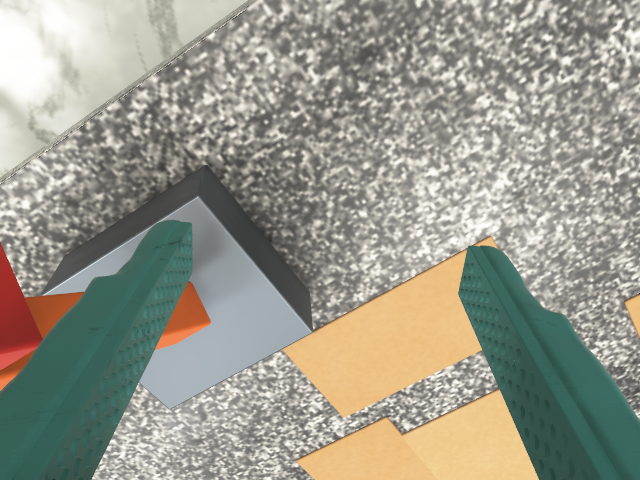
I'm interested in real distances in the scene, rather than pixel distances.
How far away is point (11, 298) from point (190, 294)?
169 millimetres

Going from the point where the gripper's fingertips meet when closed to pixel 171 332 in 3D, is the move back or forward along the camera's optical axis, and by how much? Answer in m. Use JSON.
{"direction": "forward", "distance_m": 0.133}

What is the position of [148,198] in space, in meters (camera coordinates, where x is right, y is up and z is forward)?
(-0.119, 0.029, 0.389)

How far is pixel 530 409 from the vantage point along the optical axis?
0.368ft

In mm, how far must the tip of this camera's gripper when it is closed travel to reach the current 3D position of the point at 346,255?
256

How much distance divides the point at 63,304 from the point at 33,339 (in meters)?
0.068

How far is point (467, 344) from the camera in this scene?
18.59 inches

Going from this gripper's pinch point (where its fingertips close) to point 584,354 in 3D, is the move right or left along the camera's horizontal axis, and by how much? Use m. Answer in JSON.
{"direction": "right", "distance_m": 0.052}

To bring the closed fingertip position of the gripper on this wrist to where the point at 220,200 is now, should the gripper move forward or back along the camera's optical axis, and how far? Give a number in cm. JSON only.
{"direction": "forward", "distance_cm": 19.7}

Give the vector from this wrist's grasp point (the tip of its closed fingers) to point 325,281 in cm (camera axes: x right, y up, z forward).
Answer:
(0.2, -2.6, 26.6)

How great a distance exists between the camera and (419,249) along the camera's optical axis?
1.395 ft

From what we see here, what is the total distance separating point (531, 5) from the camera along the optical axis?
34.2 centimetres

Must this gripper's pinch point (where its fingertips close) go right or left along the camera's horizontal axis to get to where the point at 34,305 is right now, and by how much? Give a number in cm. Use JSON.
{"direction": "left", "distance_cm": 11.6}

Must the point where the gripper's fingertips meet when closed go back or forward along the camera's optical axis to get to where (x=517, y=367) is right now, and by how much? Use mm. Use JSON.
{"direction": "back", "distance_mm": 48}

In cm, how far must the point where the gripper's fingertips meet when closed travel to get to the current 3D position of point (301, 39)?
21.8

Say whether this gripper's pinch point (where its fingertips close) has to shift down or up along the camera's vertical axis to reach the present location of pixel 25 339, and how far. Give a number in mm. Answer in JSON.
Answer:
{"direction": "down", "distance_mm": 24}

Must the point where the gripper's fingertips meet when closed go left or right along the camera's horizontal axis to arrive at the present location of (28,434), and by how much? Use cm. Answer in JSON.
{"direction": "left", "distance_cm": 4.5}

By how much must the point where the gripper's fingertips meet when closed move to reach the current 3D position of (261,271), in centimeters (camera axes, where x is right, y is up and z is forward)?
(-4.1, -1.5, 19.9)

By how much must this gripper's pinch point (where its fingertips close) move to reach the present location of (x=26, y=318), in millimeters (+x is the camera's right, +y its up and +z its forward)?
(-94, -19, 6)
